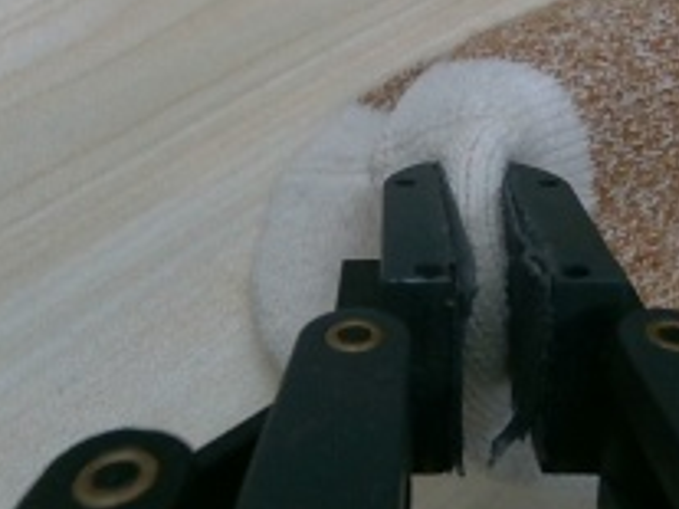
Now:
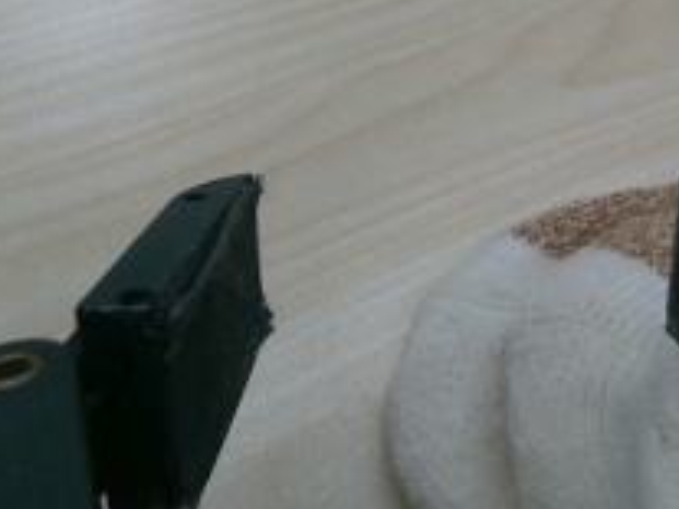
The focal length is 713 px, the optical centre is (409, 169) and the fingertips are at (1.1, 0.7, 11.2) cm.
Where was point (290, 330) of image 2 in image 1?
[147, 222]
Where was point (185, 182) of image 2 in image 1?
[13, 89]
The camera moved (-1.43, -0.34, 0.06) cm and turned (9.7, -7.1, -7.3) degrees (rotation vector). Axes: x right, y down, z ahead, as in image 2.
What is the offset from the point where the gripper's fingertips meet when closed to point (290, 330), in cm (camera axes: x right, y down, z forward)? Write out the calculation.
Same point in image 1: (147, 222)
Lens distortion: small
Corrected for the turn = (147, 222) rotated by (-9.7, 7.1, 7.3) degrees = (226, 313)
Shift in x = 226 - 290 = -64 px
Pixels from centre = 226 - 409 = -183 px
Depth = (focal length * move right - pixels from centre * move ahead) / shift = (713 * (-1.43) - (-183) * 0.06) / (-64) = (-1019.59 - (-10.98)) / (-64) = -1008.61 / (-64) = 15.8 cm
Right of the camera = (x - centre x) * depth / focal length = (290 - 409) * 15.8 / 713 = -2.6 cm
Down from the camera = (y - centre y) * depth / focal length = (330 - 169) * 15.8 / 713 = 3.6 cm
From the fingertips = (right, down, depth) - fingertips = (-2.6, 3.6, 15.8) - (1.1, 0.7, 11.2) = (-3.7, 2.9, 4.6) cm
Between the fingers? no
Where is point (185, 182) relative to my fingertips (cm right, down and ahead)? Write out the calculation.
Same point in image 1: (13, 89)
Lens distortion: small
Corrected for the turn = (13, 89) rotated by (-9.7, 7.1, 7.3) degrees = (130, 170)
Shift in x = 130 - 185 = -55 px
Pixels from centre = 130 - 409 = -279 px
Depth = (focal length * move right - pixels from centre * move ahead) / shift = (713 * (-1.43) - (-279) * 0.06) / (-55) = (-1019.59 - (-16.74)) / (-55) = -1002.85 / (-55) = 18.2 cm
Right of the camera = (x - centre x) * depth / focal length = (185 - 409) * 18.2 / 713 = -5.7 cm
Down from the camera = (y - centre y) * depth / focal length = (182 - 169) * 18.2 / 713 = 0.3 cm
From the fingertips = (right, down, depth) - fingertips = (-5.7, 0.3, 18.2) - (1.1, 0.7, 11.2) = (-6.8, -0.4, 7.0) cm
Between the fingers? no
